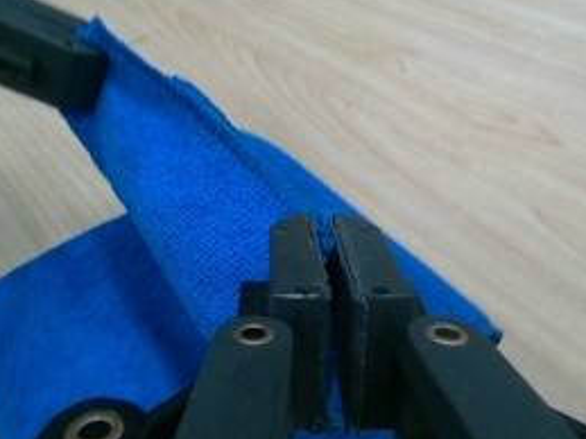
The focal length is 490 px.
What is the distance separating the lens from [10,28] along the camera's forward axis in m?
0.140

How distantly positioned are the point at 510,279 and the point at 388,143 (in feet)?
0.315

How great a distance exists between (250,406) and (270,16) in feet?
1.157

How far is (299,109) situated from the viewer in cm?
28.6

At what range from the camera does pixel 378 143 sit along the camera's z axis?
0.263 meters

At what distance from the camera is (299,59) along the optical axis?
0.322 m

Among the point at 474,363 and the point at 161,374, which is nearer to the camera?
the point at 474,363

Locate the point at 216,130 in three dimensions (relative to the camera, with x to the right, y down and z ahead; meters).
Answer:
(-0.023, -0.026, 0.145)

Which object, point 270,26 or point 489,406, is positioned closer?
point 489,406

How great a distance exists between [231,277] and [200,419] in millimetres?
65

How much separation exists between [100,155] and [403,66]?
214mm

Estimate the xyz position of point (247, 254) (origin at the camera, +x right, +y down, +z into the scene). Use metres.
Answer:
(-0.011, 0.009, 0.119)

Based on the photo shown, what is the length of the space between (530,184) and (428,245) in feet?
0.209

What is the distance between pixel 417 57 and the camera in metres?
0.315

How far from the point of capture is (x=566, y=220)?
0.221 metres

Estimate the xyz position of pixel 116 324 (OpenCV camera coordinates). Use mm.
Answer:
(-69, 41, 190)

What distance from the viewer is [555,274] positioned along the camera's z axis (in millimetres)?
202

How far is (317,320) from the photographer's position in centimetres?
7.6

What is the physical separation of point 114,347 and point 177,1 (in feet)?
1.010

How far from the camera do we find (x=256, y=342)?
0.067 m

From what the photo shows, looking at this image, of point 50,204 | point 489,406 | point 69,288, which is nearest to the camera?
point 489,406

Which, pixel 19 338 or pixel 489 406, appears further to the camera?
pixel 19 338

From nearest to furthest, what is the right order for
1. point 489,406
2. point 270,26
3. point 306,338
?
point 489,406 → point 306,338 → point 270,26
